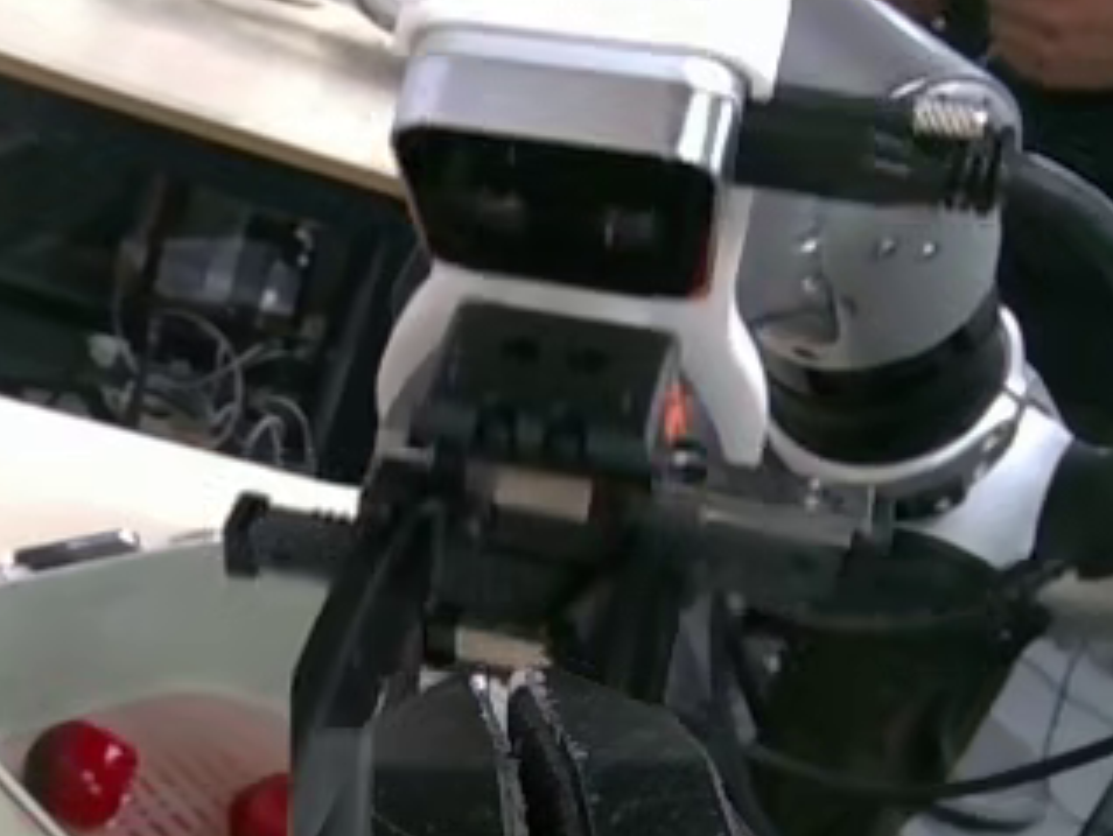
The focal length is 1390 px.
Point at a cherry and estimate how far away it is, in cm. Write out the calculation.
Location: (78, 771)
Opposite edges: (37, 744), (125, 802)
Span in the image = sqrt((125 - 37)**2 + (802 - 744)**2) = 105 px
Actual span ~ 2.9 cm
Distance = focal length * actual span / span in the image = 1390 * 2.9 / 105 = 38.4 cm
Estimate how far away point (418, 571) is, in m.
0.205
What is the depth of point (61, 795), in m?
0.373
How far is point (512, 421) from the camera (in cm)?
20.1
